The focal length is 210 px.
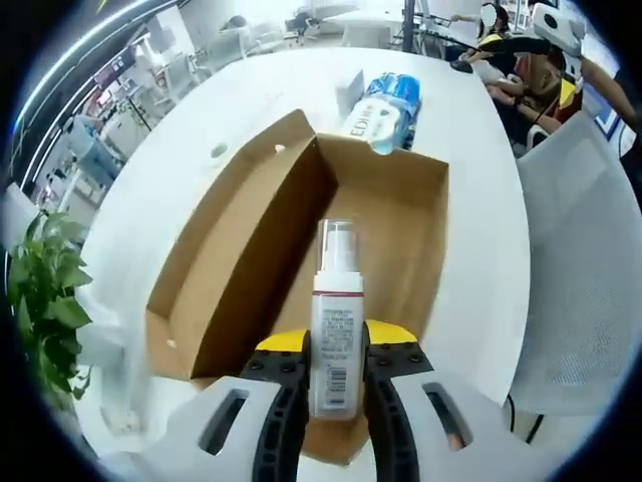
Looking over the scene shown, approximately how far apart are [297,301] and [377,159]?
0.604 ft

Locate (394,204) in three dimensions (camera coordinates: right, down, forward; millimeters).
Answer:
(86, -38, 272)

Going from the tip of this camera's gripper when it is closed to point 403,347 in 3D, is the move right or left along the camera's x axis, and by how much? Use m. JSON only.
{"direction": "right", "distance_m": 0.034}

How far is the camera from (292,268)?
0.815 feet

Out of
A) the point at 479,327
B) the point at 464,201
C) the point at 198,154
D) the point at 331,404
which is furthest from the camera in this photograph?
the point at 198,154

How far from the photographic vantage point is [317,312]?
0.342 ft

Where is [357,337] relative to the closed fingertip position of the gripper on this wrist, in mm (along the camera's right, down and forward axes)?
(16, 3, -26)

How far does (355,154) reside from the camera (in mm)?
228

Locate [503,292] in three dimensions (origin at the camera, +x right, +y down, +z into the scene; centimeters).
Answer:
(22.6, 7.8, 20.1)

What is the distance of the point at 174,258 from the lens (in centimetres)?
23.8

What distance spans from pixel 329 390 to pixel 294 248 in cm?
17.7

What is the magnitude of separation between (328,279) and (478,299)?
21.6 centimetres

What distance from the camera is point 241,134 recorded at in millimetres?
398

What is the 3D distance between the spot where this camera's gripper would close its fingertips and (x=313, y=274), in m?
0.122

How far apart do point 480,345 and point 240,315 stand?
0.273m

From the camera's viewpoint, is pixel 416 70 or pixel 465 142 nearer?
pixel 465 142

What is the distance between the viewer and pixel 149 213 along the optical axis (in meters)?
0.344

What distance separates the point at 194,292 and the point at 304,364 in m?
0.203

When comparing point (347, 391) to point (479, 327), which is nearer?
point (347, 391)

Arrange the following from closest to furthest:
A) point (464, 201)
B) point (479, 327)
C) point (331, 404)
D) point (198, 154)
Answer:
point (331, 404) < point (479, 327) < point (464, 201) < point (198, 154)

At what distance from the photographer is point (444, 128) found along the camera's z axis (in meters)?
0.338

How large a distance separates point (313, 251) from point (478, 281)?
0.216 m

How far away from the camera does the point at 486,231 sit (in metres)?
0.241

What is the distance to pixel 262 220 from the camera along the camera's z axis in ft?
0.607

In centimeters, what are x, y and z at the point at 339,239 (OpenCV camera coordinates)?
(0.5, 0.4, 11.6)

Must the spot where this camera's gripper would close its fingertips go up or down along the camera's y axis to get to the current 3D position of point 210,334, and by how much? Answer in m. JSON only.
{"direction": "down", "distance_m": 0.037}

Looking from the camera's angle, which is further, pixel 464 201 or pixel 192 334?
pixel 464 201
